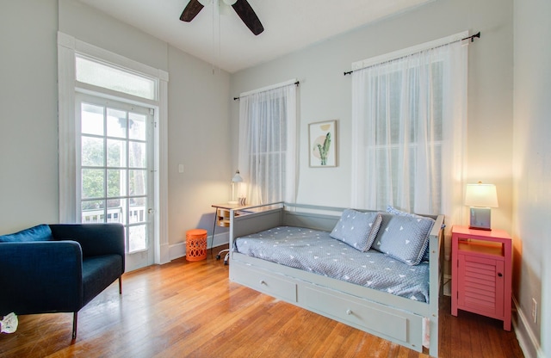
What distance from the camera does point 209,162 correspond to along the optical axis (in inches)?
149

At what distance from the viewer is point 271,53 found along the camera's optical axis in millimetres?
3428

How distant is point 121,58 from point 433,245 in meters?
3.40

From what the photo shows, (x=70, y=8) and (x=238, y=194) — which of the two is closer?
(x=70, y=8)

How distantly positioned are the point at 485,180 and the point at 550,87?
1007mm

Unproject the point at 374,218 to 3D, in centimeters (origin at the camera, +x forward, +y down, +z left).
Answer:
(236, 37, -94)

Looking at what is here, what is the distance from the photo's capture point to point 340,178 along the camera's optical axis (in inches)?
118

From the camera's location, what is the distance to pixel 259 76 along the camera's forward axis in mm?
3740

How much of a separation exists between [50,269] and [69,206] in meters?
0.97

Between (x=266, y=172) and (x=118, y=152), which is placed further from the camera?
(x=266, y=172)

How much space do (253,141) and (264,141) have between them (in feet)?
0.68

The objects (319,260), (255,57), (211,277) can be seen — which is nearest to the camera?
(319,260)

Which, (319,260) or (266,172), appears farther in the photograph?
(266,172)

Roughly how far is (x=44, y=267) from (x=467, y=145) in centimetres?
341

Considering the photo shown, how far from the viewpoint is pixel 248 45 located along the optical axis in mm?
3199

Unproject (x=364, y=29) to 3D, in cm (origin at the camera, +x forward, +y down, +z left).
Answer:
(280, -167, -99)

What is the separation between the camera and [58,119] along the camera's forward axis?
7.66ft

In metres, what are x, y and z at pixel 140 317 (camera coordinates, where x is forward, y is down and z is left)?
(1.96, 1.09, 1.05)

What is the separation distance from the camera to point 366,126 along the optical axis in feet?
8.98

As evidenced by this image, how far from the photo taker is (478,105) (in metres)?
2.20

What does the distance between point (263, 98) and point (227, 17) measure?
118 centimetres

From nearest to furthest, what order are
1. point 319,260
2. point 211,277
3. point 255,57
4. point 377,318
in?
point 377,318 → point 319,260 → point 211,277 → point 255,57

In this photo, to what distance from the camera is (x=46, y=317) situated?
77.0 inches
